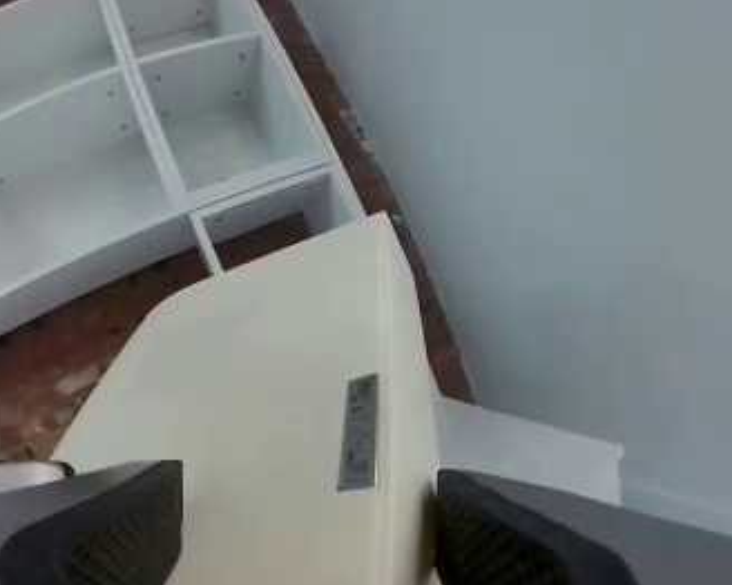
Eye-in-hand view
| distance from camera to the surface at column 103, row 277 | 57.0cm. |
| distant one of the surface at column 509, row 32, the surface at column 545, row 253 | The surface at column 545, row 253. |
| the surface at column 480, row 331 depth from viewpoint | 97.6cm. |
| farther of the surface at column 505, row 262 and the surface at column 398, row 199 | The surface at column 398, row 199. |
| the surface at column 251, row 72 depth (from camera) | 67.3cm. |
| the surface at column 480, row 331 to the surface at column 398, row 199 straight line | 46.9cm. |
